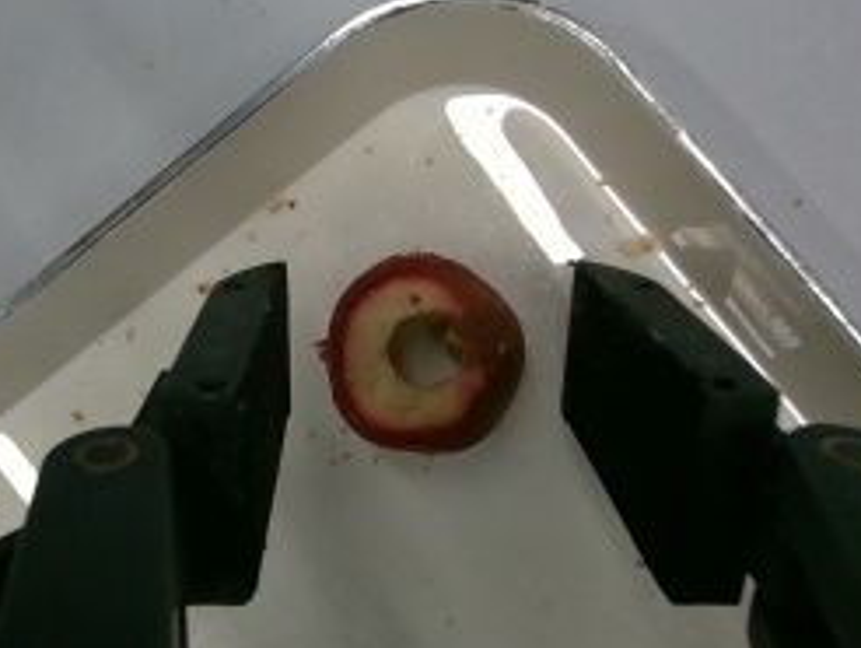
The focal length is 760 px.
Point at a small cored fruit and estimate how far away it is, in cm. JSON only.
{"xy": [421, 355], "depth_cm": 10.9}
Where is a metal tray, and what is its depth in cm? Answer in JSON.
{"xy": [460, 138], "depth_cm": 12.5}
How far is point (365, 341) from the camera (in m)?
0.107
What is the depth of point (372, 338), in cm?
10.7
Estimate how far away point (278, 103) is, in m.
0.116
